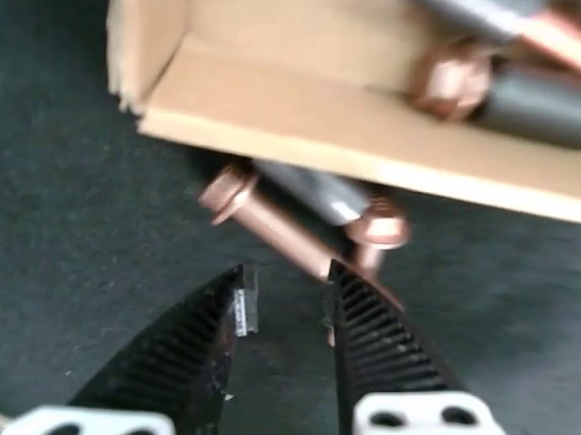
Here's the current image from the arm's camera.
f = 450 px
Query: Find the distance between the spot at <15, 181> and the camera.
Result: about 15.2cm
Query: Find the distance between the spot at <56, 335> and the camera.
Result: about 19.4cm
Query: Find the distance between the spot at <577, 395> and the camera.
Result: about 17.2cm
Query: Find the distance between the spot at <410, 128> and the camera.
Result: about 10.6cm
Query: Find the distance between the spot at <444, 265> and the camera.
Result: about 14.6cm
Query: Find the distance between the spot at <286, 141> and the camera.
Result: about 8.8cm
